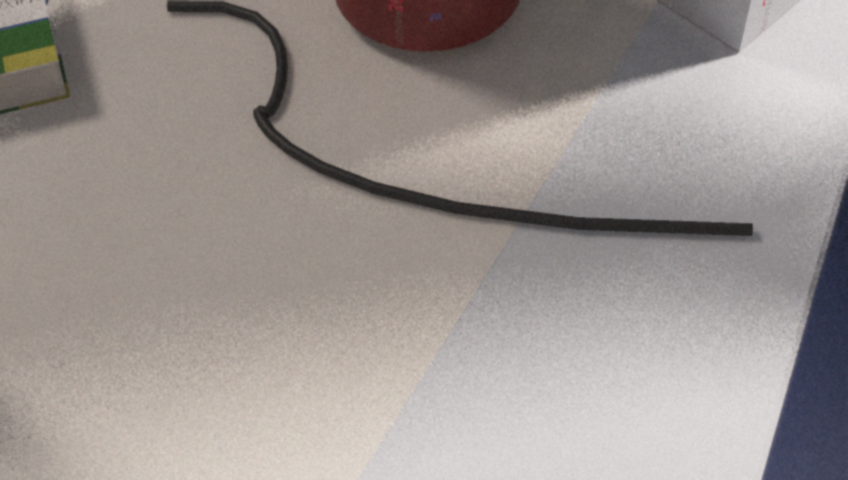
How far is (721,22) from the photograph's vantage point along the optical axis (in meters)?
0.524

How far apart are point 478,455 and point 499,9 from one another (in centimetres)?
17.6

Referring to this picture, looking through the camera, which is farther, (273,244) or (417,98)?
(417,98)

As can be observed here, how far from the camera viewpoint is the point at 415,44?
52.1cm

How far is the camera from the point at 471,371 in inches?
17.70

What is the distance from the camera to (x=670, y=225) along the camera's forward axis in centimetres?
47.6

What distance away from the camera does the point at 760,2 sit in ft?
1.683

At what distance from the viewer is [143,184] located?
0.497m

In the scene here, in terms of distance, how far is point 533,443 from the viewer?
0.434m

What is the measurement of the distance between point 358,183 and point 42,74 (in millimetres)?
124

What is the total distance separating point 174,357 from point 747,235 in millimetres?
195

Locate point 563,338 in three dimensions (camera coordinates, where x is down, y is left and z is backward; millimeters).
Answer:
(32, -45, -456)

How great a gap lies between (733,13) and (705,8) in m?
0.013

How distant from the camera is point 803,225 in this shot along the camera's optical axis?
1.577ft

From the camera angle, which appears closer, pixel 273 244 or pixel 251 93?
pixel 273 244

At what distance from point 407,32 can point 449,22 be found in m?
0.016

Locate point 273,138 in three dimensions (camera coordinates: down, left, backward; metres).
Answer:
(-0.036, 0.054, -0.503)

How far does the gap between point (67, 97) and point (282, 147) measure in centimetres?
8.6

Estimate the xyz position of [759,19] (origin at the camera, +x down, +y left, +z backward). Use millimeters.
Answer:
(-82, -124, -522)

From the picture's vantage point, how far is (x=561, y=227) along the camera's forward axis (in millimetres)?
480
